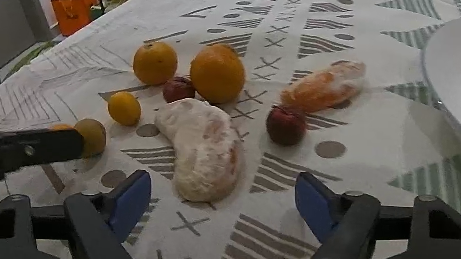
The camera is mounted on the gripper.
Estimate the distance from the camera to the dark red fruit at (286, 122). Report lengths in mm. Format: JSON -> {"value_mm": 200}
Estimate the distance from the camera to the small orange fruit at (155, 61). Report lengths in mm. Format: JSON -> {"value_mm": 277}
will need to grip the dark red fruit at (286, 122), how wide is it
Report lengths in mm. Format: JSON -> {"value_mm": 25}
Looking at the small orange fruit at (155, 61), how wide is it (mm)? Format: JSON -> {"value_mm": 37}
